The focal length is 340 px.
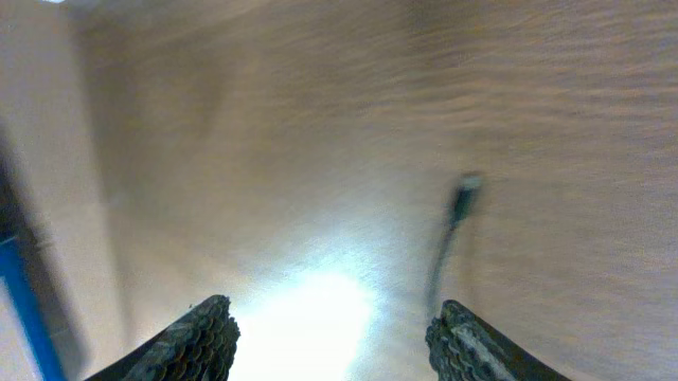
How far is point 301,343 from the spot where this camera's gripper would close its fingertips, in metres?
0.28

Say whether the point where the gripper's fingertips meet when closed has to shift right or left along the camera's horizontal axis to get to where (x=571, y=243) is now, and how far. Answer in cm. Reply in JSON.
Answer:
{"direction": "right", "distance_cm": 12.0}

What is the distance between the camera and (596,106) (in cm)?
15.8

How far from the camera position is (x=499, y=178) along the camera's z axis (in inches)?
7.58

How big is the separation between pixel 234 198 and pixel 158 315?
40.5 cm

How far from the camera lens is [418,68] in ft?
0.70

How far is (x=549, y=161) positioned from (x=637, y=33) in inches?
2.48

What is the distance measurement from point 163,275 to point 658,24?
64.9 cm

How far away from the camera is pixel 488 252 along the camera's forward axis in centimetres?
20.4

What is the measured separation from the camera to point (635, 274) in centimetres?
15.9

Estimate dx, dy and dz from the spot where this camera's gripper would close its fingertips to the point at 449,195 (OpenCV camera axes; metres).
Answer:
(0.071, -0.031, 0.119)

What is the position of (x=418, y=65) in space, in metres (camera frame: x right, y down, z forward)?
(0.052, -0.077, 0.214)

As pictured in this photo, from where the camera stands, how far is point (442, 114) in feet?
0.69

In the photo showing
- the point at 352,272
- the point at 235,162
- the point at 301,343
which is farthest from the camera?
the point at 235,162

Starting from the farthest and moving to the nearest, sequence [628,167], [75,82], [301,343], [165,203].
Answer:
[75,82] → [165,203] → [301,343] → [628,167]

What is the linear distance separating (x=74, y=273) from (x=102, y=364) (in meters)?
0.24

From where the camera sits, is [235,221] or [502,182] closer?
[502,182]

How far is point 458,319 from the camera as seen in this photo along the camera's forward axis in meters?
0.08

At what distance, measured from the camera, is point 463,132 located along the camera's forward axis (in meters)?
0.20

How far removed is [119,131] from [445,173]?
61.4 centimetres

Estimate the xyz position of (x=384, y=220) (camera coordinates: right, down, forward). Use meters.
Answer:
(0.035, 0.023, 0.251)

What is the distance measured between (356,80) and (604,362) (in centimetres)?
21.9

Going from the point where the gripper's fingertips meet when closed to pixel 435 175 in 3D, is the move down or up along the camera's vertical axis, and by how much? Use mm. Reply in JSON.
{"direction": "up", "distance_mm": 44}

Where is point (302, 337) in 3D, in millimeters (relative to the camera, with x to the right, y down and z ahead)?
(-33, 148, 343)

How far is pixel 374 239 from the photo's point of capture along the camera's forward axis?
260 mm

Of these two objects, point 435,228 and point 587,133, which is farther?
point 435,228
